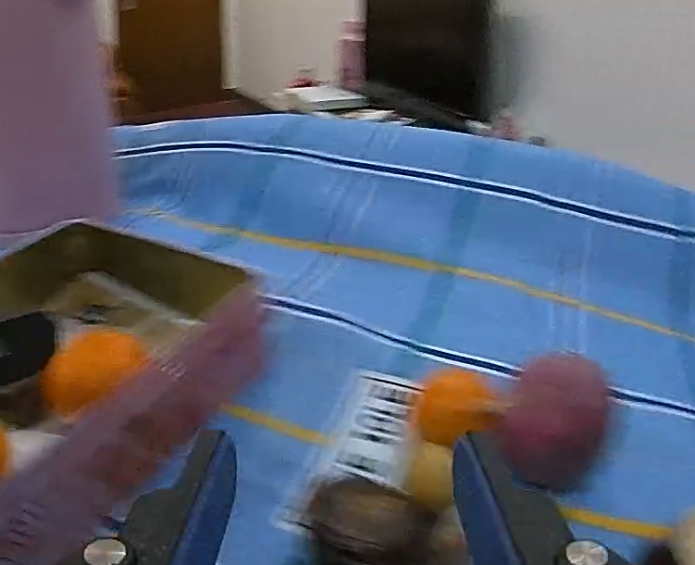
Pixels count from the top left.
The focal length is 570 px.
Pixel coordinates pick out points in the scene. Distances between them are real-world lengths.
The direct distance between the spot at pixel (22, 165) and the spot at pixel (435, 108) works out to 1.736 m.
In the real scene, the spot at pixel (331, 309) and the spot at pixel (398, 93) are separated by 1.957 m, point to point.
Depth-wise, of the spot at pixel (435, 108) and the spot at pixel (328, 9), the nearer is the spot at pixel (435, 108).
For the spot at pixel (331, 309) versus the spot at pixel (584, 470), closer to the camera is the spot at pixel (584, 470).
